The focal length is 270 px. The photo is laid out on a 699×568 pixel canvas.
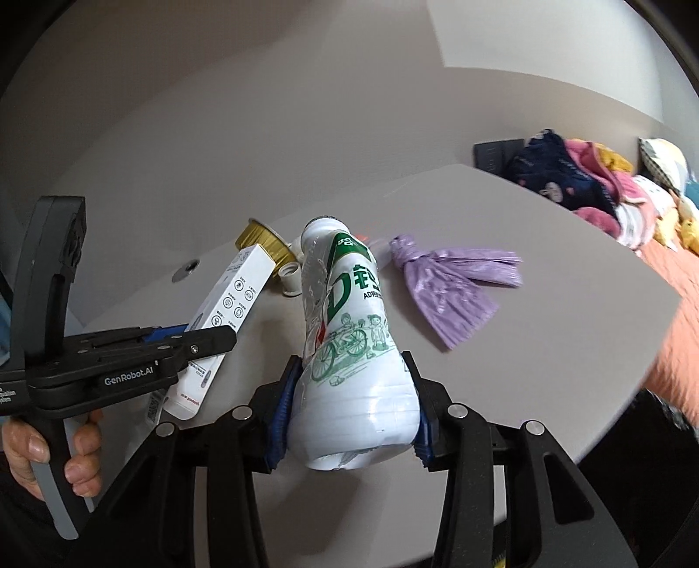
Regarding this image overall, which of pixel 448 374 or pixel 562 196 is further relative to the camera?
pixel 562 196

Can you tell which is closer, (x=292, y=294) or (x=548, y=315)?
(x=548, y=315)

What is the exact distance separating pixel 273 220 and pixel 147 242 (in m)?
0.26

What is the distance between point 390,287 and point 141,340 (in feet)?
0.74

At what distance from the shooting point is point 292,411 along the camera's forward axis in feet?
0.27

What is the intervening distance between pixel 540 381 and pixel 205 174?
518 mm

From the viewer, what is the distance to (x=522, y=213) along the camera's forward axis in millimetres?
301

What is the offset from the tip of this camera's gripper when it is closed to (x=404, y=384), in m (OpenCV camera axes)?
(0.016, -0.008, -0.048)

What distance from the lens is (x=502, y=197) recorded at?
0.34m

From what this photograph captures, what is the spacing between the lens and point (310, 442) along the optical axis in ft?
0.23

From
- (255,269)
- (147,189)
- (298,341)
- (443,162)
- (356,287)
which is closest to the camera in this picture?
(356,287)

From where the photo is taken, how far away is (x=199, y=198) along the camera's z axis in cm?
39.8

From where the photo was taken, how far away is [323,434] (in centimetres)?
6.9

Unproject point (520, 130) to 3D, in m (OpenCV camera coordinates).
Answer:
(0.417, -0.403, 0.469)

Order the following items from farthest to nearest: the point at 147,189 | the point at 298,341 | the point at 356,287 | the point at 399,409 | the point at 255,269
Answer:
1. the point at 147,189
2. the point at 298,341
3. the point at 255,269
4. the point at 356,287
5. the point at 399,409

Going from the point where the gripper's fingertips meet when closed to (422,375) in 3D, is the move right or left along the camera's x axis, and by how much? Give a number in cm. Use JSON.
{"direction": "right", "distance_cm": 5.0}

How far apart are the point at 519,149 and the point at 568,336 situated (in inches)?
21.99

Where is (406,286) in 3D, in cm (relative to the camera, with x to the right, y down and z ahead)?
(5.3, -0.8, 25.4)

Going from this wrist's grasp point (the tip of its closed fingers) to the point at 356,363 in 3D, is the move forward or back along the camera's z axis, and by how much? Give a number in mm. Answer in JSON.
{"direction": "back", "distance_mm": 46}

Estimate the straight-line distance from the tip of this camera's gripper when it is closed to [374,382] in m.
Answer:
0.05

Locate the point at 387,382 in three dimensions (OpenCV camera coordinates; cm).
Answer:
(1.1, 2.7, 7.9)

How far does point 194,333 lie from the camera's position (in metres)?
0.15

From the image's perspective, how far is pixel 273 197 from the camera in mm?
443

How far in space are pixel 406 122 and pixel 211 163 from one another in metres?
0.35

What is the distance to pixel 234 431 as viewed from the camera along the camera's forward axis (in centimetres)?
6.6

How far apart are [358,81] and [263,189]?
0.837 ft

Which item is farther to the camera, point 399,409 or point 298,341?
point 298,341
